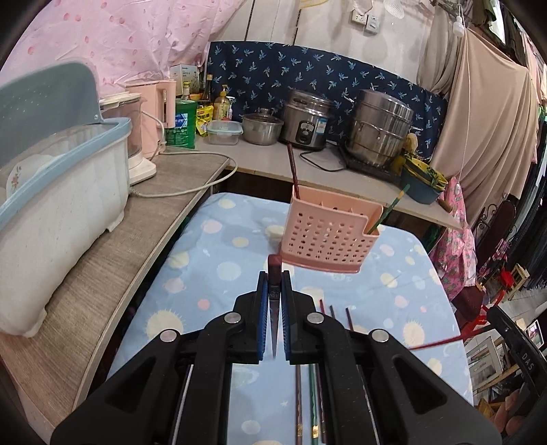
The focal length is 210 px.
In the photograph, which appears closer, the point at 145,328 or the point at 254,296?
the point at 254,296

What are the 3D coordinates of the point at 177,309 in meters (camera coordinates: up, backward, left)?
(-0.142, -0.294, 0.157)

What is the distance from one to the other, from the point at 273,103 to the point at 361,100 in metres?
0.521

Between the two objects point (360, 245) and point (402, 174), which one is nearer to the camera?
point (360, 245)

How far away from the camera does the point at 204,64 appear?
91.8 centimetres

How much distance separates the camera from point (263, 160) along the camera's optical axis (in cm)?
74.3

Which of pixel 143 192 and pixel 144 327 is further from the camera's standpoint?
pixel 143 192

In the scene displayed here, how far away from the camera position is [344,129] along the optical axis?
1118 millimetres

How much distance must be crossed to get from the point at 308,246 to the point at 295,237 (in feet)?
0.107

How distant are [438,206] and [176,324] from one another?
3.741ft

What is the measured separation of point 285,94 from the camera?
1012 millimetres

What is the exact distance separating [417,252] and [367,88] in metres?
0.909

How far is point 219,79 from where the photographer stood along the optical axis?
988 millimetres

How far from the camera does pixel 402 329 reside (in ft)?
1.044

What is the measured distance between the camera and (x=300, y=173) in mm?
703

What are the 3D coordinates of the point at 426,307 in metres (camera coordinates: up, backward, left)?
(-0.197, -0.361, -0.351)

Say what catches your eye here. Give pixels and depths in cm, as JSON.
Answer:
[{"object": "rice cooker", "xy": [306, 120], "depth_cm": 82.5}, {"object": "dark red chopstick", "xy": [274, 274], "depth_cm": 10.9}, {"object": "steel steamer pot", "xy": [379, 127], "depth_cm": 71.3}, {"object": "blue spotted tablecloth", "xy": [219, 260], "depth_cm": 39.4}, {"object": "small pot", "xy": [262, 128], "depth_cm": 82.2}, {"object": "wooden counter", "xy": [113, 260], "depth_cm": 26.2}]

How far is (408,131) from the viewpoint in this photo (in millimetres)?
723
